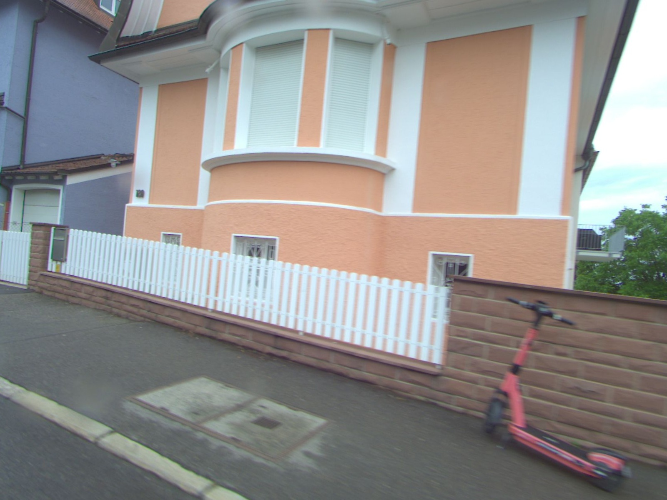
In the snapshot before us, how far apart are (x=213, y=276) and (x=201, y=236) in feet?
9.53

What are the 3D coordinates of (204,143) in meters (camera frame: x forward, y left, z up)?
(8.76, 2.72, 2.16)

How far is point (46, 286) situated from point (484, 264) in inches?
304

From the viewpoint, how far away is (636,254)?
70.8 feet

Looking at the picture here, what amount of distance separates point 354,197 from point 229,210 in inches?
86.8

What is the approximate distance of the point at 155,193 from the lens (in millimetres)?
9396

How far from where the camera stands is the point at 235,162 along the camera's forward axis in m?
7.08

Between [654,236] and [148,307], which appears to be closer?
[148,307]

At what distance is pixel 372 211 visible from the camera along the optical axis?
6597 millimetres

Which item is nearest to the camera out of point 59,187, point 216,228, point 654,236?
point 216,228

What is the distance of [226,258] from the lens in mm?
5830

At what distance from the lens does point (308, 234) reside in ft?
21.1

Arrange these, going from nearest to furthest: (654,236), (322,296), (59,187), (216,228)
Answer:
(322,296) → (216,228) → (59,187) → (654,236)

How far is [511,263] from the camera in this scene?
585cm

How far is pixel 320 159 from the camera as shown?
6.45 meters

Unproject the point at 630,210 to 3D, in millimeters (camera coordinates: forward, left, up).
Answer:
(25142, -18186, 2330)

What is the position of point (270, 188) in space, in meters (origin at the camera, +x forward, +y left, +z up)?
(6.70, 1.01, 0.95)

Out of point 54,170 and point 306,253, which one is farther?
point 54,170

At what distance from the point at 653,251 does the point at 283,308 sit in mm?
23928

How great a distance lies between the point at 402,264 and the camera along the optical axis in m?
6.56

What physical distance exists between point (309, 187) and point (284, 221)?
0.64 m

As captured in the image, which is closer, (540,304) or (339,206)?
(540,304)

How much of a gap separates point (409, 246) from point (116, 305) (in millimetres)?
4838
